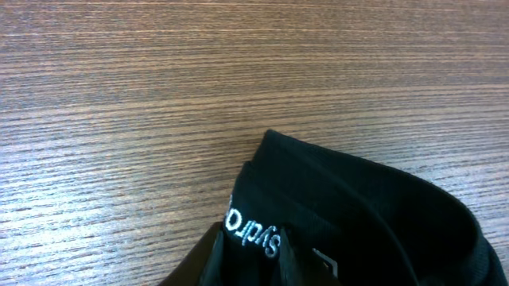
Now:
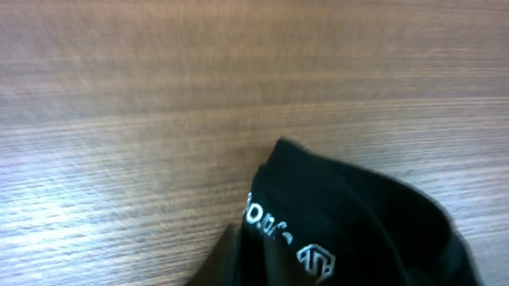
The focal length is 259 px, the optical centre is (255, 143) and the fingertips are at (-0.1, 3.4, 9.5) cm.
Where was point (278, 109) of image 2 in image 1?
[273, 97]
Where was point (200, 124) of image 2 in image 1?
[183, 113]
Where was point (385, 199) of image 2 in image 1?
[396, 200]
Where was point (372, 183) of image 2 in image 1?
[381, 181]
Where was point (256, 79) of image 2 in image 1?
[248, 62]
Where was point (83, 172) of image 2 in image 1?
[40, 169]
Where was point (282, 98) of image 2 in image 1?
[278, 85]
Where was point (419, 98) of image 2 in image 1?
[431, 86]
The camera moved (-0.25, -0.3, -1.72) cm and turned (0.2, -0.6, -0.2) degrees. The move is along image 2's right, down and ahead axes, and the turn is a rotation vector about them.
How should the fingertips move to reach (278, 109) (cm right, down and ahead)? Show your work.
Match in image 1: (273, 97)
Lens distortion: small
Corrected for the turn = (273, 97) rotated by (-0.2, 0.6, 0.2) degrees = (276, 98)
Parallax in y = 98 - 109 = -11 px
Pixels from centre = 98 - 143 = -45 px
Depth = (focal length * move down - pixels from centre * move ahead) / parallax = (259 * (-0.3) - (-45) * (-1.72)) / (-11) = (-77.7 - 77.4) / (-11) = -155.1 / (-11) = 14.1 cm
Right of the camera = (x - centre x) * depth / focal length = (278 - 255) * 14.1 / 259 = 1.3 cm
Down from the camera = (y - centre y) * depth / focal length = (109 - 143) * 14.1 / 259 = -1.9 cm
From the fingertips = (right, down, depth) - fingertips = (1.3, -1.9, 14.1) - (-0.1, 3.4, 9.5) = (1.4, -5.3, 4.6) cm
Between the fingers? no
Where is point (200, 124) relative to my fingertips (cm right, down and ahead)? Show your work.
Match in image 1: (183, 113)
Lens distortion: small
Corrected for the turn = (183, 113) rotated by (-0.2, 0.6, 0.2) degrees = (186, 114)
Parallax in x = 186 - 200 = -14 px
Pixels from centre = 186 - 255 = -69 px
Depth = (focal length * move right - pixels from centre * move ahead) / parallax = (259 * (-0.25) - (-69) * (-1.72)) / (-14) = (-64.75 - 118.68) / (-14) = -183.43 / (-14) = 13.1 cm
Right of the camera = (x - centre x) * depth / focal length = (200 - 255) * 13.1 / 259 = -2.8 cm
Down from the camera = (y - centre y) * depth / focal length = (124 - 143) * 13.1 / 259 = -1.0 cm
From the fingertips = (right, down, depth) - fingertips = (-2.8, -1.0, 13.1) - (-0.1, 3.4, 9.5) = (-2.7, -4.4, 3.6) cm
Between the fingers? no
